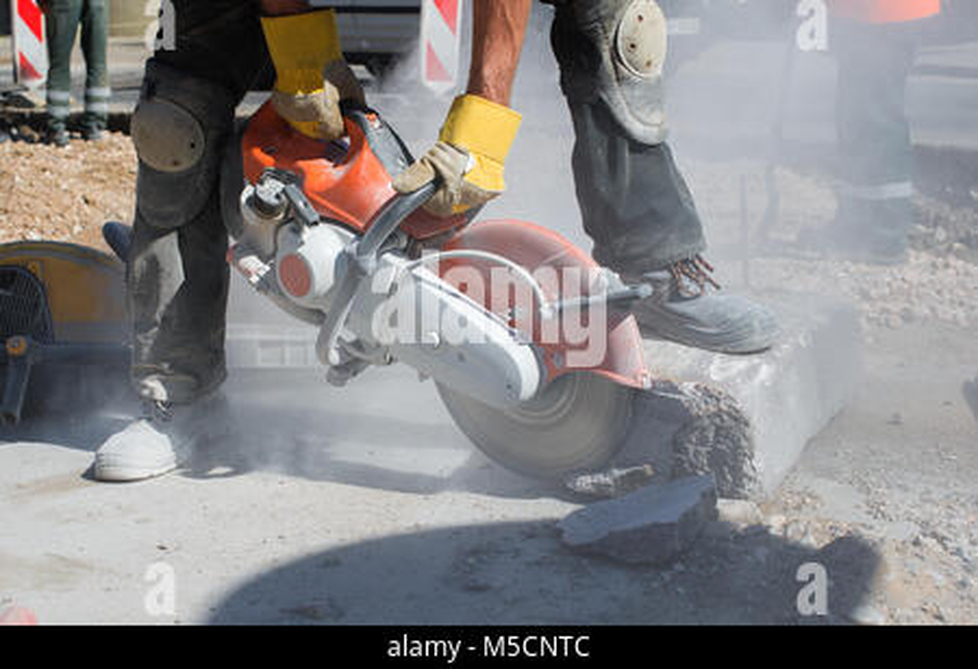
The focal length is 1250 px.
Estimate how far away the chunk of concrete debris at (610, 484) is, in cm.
270.1
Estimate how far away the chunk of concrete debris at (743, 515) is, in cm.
259.9
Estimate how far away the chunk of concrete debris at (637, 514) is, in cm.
244.5
